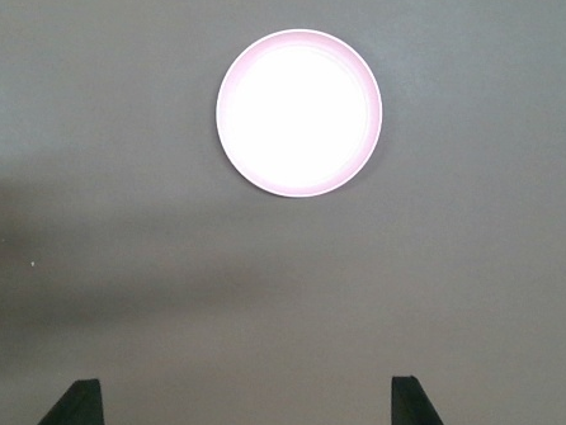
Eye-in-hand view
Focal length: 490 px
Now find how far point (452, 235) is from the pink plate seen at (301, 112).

Approximately 248 mm.

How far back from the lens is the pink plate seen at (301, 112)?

The pink plate seen at (301, 112) sits about 592 mm away.

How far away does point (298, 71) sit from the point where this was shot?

Maybe 584 mm.

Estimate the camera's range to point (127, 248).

633 mm from the camera.

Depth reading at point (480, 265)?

Roughly 634 mm.

